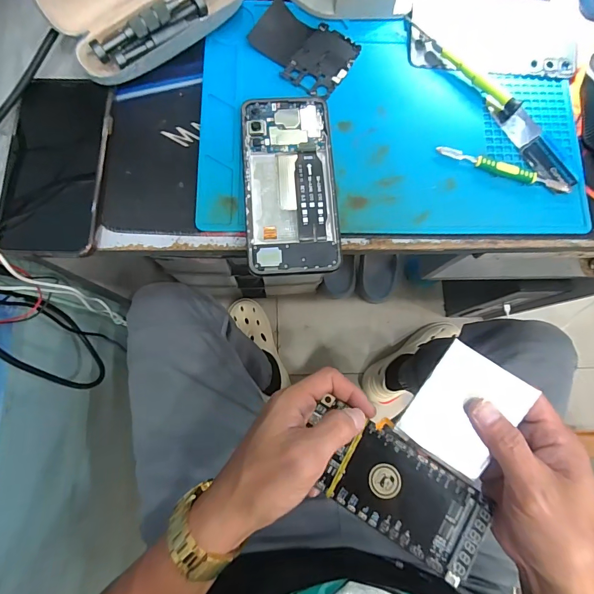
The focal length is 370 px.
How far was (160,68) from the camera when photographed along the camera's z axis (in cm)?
33.8

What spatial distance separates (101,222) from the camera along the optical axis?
12.20 inches

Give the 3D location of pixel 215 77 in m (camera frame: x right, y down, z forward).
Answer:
(-0.074, -0.199, 0.340)

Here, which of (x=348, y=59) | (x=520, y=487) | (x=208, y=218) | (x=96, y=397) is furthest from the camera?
(x=96, y=397)

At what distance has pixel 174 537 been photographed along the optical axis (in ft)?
0.822

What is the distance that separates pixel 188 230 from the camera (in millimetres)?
317

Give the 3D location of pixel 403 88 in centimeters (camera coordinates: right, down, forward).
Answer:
(9.8, -19.2, 34.5)

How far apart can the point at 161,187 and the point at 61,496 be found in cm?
43.1

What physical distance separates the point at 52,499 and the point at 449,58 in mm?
658

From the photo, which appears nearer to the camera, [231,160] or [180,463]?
[231,160]

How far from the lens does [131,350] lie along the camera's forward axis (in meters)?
0.501

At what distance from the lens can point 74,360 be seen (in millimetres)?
528

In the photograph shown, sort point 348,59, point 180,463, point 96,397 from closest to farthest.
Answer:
point 348,59 → point 180,463 → point 96,397

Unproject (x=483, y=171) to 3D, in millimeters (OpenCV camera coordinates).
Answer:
(164, -110, 329)

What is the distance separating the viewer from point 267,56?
345 mm

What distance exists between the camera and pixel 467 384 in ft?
0.838

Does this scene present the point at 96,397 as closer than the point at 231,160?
No

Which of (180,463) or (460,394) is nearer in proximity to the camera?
(460,394)

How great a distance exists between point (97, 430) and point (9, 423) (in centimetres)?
19.6

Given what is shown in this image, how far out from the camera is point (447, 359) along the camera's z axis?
0.259 m

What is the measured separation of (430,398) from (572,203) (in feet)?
0.738

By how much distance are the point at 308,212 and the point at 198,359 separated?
10.48 inches

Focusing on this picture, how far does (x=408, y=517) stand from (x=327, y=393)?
10.2 cm
